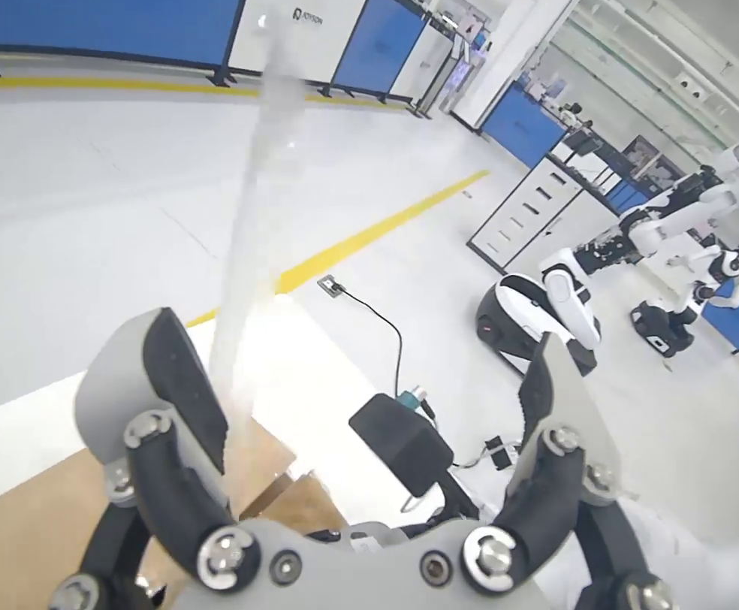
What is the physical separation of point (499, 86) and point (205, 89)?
15.883 feet

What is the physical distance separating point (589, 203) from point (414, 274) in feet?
4.166

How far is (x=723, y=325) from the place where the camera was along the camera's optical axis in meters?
5.240

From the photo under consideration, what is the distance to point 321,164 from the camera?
2609mm

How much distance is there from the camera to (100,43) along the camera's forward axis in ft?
5.950

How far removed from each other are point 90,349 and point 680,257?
5.717 meters

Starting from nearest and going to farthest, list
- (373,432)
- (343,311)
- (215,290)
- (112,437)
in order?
1. (112,437)
2. (373,432)
3. (215,290)
4. (343,311)

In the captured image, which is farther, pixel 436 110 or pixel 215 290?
pixel 436 110

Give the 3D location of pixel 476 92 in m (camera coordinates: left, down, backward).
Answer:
(-1.698, -3.383, -5.741)

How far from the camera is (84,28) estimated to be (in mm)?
1712

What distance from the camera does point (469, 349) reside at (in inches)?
79.94

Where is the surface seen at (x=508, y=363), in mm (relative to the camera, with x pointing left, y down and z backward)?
(-821, 349, -2127)

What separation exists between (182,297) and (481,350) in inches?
62.60

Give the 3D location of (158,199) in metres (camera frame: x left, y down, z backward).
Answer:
(0.923, -0.463, -1.531)

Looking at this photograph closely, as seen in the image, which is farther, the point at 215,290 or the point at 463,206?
the point at 463,206

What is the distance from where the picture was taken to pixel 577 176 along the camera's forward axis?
7.855 feet

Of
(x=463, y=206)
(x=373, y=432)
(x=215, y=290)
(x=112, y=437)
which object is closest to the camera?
(x=112, y=437)

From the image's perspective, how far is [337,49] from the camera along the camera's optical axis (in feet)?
10.548

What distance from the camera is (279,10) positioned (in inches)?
97.81

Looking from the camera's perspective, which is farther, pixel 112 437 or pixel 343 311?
pixel 343 311

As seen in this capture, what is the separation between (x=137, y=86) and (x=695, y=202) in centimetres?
289.4

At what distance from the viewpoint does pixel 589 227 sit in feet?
7.936

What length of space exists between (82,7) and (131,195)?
1.099 m
